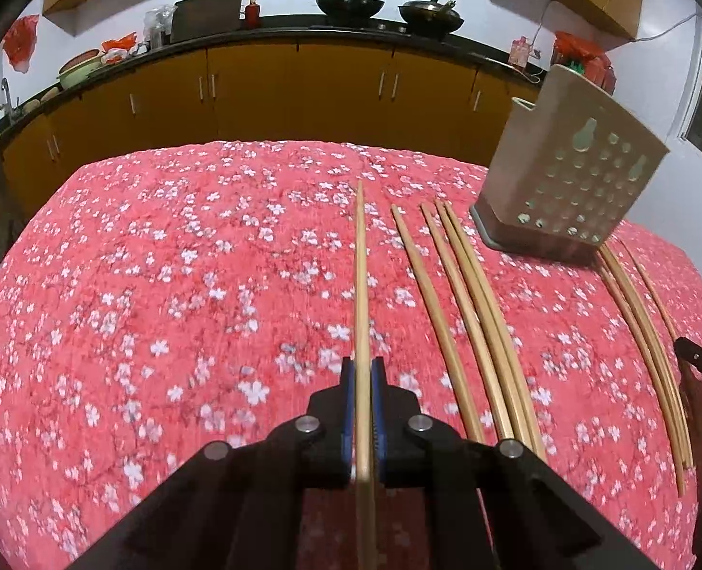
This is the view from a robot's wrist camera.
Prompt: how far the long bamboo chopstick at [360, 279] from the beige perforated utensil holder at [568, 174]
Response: Around 15.9 cm, point to point.

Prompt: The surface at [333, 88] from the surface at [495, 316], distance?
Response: Roughly 122.5 cm.

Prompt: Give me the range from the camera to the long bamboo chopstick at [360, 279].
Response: The long bamboo chopstick at [360, 279] sits about 15.9 cm away.

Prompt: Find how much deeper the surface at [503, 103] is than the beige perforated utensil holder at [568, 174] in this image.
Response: Estimated 91.5 cm.

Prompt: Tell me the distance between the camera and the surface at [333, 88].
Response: About 103.5 cm from the camera.

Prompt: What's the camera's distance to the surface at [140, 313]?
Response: Its depth is about 13.7 cm.

